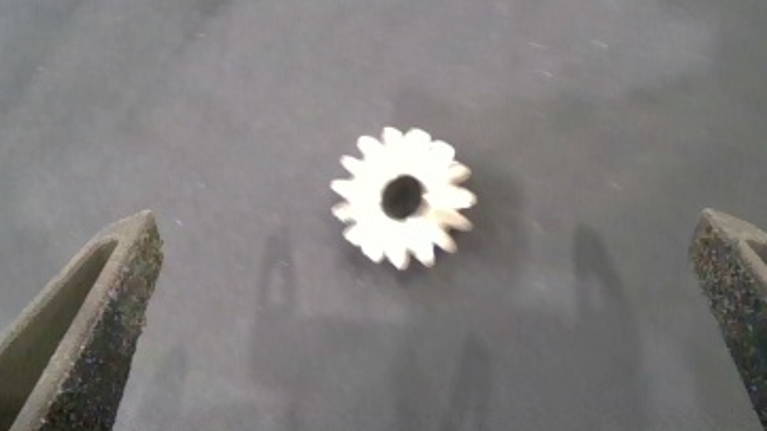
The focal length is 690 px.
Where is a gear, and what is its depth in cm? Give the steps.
Pixel: (402, 207)
Edges: (360, 247), (449, 144)
Span in pixels = √((449 − 360)² + (247 − 144)²) = 136 px
True span ≈ 4.2 cm
Distance from the camera = focal length × true span ÷ span in pixels = 690 × 4.2 ÷ 136 = 21.3 cm
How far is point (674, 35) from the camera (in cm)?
21.9
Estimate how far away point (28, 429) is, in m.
0.078
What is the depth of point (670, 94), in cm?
22.1
